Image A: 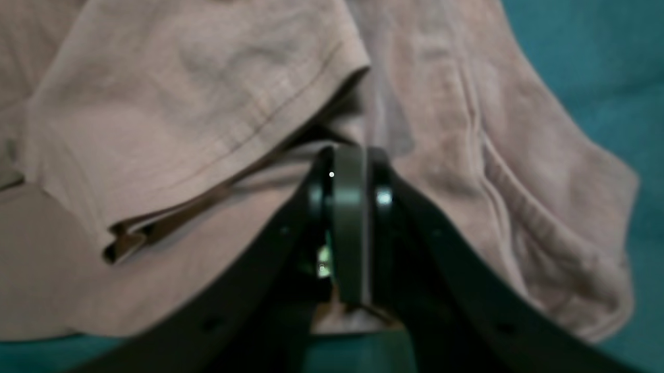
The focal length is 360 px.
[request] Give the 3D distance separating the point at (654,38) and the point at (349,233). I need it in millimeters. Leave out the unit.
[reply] 102
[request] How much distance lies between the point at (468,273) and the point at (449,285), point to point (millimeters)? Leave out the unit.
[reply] 5
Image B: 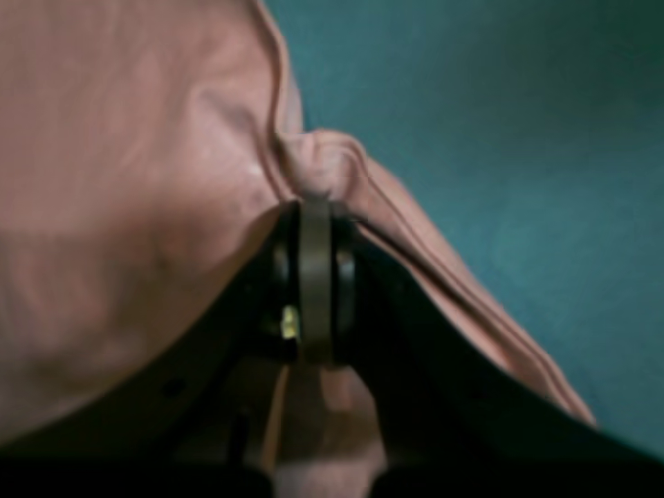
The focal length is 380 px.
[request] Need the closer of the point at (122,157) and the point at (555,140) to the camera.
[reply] point at (555,140)
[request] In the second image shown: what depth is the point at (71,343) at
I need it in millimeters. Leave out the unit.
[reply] 152
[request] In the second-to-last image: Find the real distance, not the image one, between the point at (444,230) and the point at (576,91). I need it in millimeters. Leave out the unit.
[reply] 69
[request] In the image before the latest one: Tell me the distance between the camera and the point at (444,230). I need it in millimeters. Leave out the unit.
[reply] 78
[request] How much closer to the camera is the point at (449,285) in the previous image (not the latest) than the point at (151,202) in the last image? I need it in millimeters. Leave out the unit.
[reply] 61
